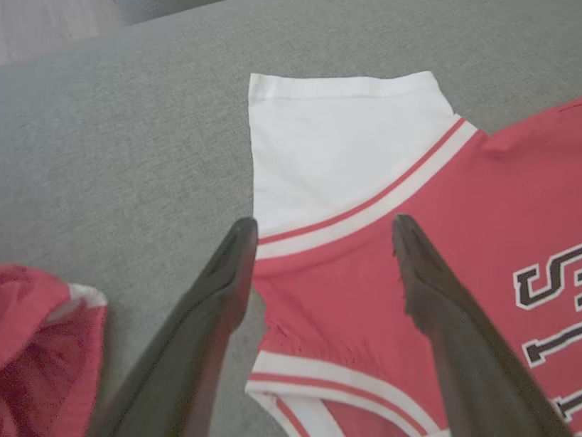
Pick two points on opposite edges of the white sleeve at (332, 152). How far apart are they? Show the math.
True span ≈ 11.7 cm
Edges: (252, 155), (429, 149)
Span in the image = √((429 - 252)² + (155 - 149)²) = 177 px
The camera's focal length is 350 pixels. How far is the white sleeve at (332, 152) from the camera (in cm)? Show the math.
Depth = focal length · true span / span in the image = 350 · 11.7 / 177 = 23.1 cm
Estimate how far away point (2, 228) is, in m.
0.19
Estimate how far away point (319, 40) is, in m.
0.28
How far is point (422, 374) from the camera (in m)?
0.18
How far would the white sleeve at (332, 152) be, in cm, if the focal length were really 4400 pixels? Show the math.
Depth = focal length · true span / span in the image = 4400 · 11.7 / 177 = 290.8 cm
